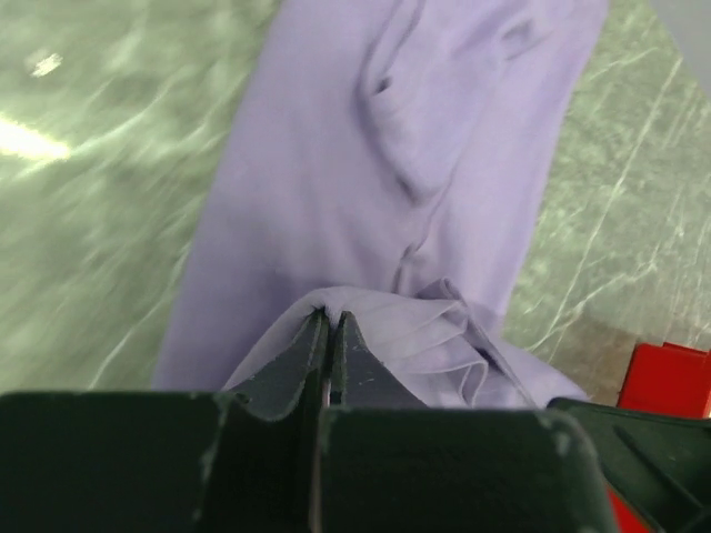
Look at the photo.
**Question:** Depth of the point at (222, 198) from the viewer?
(A) 10.2 cm (B) 5.2 cm (C) 20.2 cm (D) 39.9 cm
**Answer:** (C)

**Question:** Does the point at (648, 274) lie farther from the camera than the point at (687, 335)?
(A) No (B) Yes
**Answer:** (A)

**Question:** Which would the camera see as farther away: the point at (509, 56) or the point at (267, 72)?
(A) the point at (509, 56) (B) the point at (267, 72)
**Answer:** (A)

